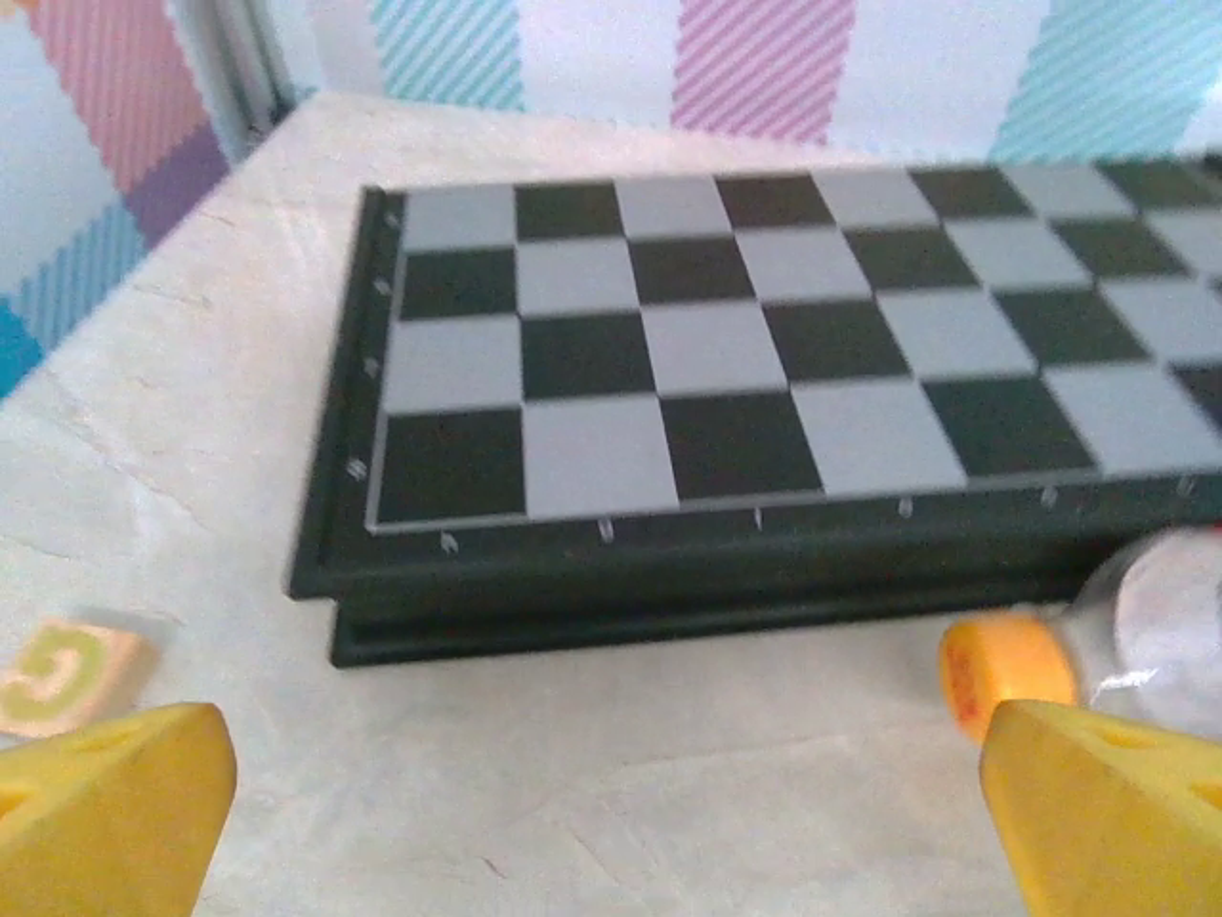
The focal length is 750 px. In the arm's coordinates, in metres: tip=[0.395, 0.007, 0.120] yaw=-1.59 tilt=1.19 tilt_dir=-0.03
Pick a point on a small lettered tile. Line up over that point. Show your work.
Small lettered tile: pixel (58, 671)
Going straight down, the gripper lands: below the picture
Gap right in the picture ≈ -0.142 m
Gap up in the picture ≈ 0.054 m
Picture right, in the arm's axes = (cos(yaw), sin(yaw)) = (cos(-1.59), sin(-1.59)) = (-0.019, -1.000)
Picture up, in the arm's axes = (-sin(yaw), cos(yaw)) = (1.000, -0.019)
Move = gap right · picture right + gap up · picture up = -0.142 · (-0.019, -1.000) + 0.054 · (1.000, -0.019) = (0.057, 0.141) m
New position = tip + move = (0.395, 0.007) + (0.057, 0.141) = (0.452, 0.148) m
Distance to move = √(0.057² + 0.141²) = 0.152 m
Already lined up (within 0.02 m)? 0.152 ≥ 0.02, so no
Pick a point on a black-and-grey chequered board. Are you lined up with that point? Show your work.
Black-and-grey chequered board: pixel (764, 362)
Going straight down, the gripper lands: below the picture
Gap right in the picture ≈ 0.052 m
Gap up in the picture ≈ 0.141 m
Picture right, in the arm's axes = (cos(yaw), sin(yaw)) = (cos(-1.59), sin(-1.59)) = (-0.019, -1.000)
Picture up, in the arm's axes = (-sin(yaw), cos(yaw)) = (1.000, -0.019)
Move = gap right · picture right + gap up · picture up = 0.052 · (-0.019, -1.000) + 0.141 · (1.000, -0.019) = (0.140, -0.055) m
New position = tip + move = (0.395, 0.007) + (0.140, -0.055) = (0.535, -0.048) m
Distance to move = √(0.140² + (-0.055)²) = 0.150 m
Lined up (within 0.02 m)? 0.150 ≥ 0.02, so no
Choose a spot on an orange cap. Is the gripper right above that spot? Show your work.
Orange cap: pixel (1012, 665)
Going straight down, the gripper lands: below the picture
Gap right in the picture ≈ 0.092 m
Gap up in the picture ≈ 0.040 m
Picture right, in the arm's axes = (cos(yaw), sin(yaw)) = (cos(-1.59), sin(-1.59)) = (-0.019, -1.000)
Picture up, in the arm's axes = (-sin(yaw), cos(yaw)) = (1.000, -0.019)
Move = gap right · picture right + gap up · picture up = 0.092 · (-0.019, -1.000) + 0.040 · (1.000, -0.019) = (0.038, -0.093) m
New position = tip + move = (0.395, 0.007) + (0.038, -0.093) = (0.433, -0.086) m
Distance to move = √(0.038² + (-0.093)²) = 0.100 m
Lined up (within 0.02 m)? 0.100 ≥ 0.02, so no
